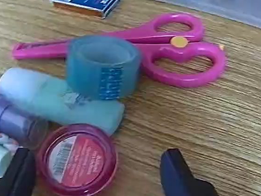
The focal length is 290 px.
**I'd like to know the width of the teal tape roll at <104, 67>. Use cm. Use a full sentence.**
The true width of the teal tape roll at <104, 67> is 3.7 cm.

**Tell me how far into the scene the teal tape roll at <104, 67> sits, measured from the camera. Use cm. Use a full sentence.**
From the look of it, the teal tape roll at <104, 67> is 13.3 cm from the camera.

